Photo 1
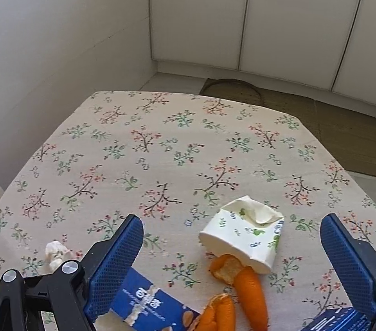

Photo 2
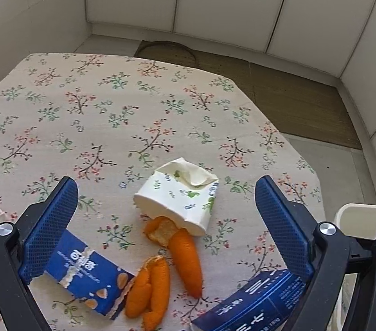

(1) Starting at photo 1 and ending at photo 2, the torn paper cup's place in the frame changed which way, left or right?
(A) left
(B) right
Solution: A
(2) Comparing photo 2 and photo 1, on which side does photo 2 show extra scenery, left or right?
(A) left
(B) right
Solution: B
